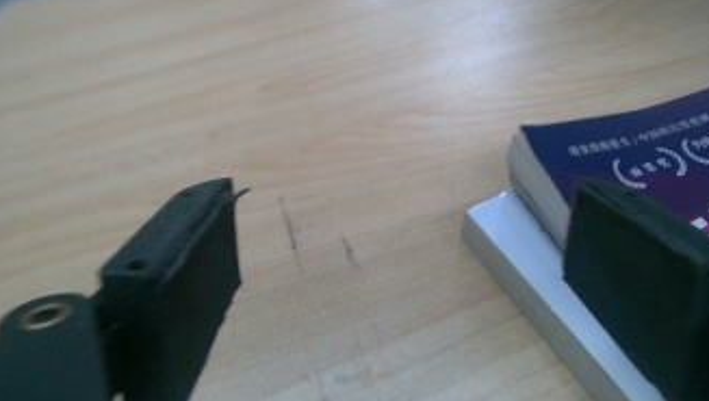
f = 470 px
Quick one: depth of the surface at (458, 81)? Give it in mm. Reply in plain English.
Measured from the camera, the surface at (458, 81) is 257 mm away.
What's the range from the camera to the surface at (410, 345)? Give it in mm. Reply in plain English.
The surface at (410, 345) appears at a camera distance of 171 mm.
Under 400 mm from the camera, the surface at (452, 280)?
yes
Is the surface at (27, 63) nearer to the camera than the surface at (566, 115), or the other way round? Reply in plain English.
Of the two, the surface at (566, 115) and the surface at (27, 63), the one nearest the camera is the surface at (566, 115).
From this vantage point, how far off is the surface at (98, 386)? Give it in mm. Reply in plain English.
From the lens, the surface at (98, 386) is about 52 mm away.
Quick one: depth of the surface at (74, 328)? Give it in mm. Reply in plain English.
Judging by eye, the surface at (74, 328) is 62 mm from the camera.
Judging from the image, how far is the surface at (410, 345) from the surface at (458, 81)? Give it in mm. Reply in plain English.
The real-world distance between the surface at (410, 345) and the surface at (458, 81) is approximately 151 mm.
